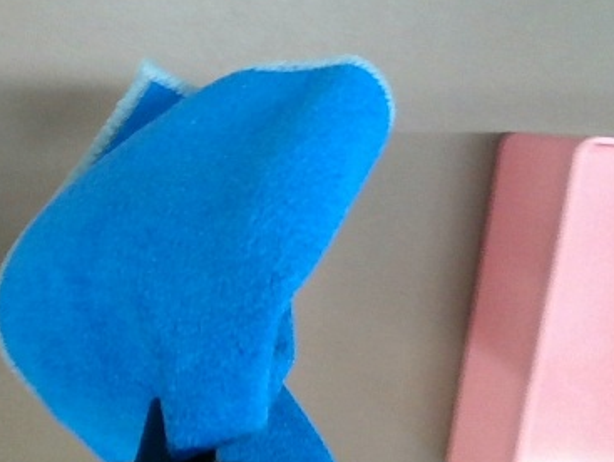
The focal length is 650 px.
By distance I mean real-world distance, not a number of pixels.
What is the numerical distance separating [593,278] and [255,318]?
508 millimetres

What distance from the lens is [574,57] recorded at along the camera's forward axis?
52.2cm

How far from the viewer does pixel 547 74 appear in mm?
520

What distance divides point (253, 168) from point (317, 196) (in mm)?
16

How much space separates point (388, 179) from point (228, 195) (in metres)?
0.37

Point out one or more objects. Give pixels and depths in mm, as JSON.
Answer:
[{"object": "cloth", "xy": [191, 261], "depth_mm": 144}]

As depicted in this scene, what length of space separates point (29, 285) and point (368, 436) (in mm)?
453

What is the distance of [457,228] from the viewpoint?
1.759 feet

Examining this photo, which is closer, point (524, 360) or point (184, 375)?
point (184, 375)

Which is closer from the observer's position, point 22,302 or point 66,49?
point 22,302

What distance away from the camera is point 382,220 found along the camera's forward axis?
51.7 cm

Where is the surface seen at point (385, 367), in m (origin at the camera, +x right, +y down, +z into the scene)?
(0.063, 0.112, 0.554)

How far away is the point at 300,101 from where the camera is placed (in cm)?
16.7

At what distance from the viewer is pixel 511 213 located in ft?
1.66

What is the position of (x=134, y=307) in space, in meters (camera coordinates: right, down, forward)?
(-0.040, 0.017, 0.146)

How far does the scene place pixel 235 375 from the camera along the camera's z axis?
0.14m

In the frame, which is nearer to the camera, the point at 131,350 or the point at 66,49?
the point at 131,350

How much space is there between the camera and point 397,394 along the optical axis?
0.56 metres
